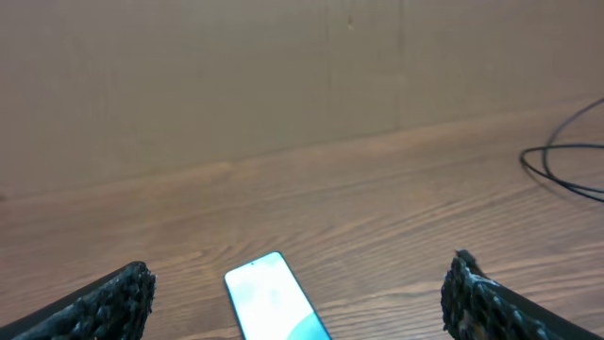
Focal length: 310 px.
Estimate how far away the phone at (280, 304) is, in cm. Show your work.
True span ≈ 7.5 cm
Opposite edges: (238, 323), (305, 294)
Span in the image = √((305 − 238)² + (323 − 294)²) = 73 px
Distance = focal length × true span / span in the image = 310 × 7.5 / 73 = 31.8 cm
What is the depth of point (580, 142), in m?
0.55
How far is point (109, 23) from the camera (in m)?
0.49
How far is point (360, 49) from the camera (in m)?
0.58
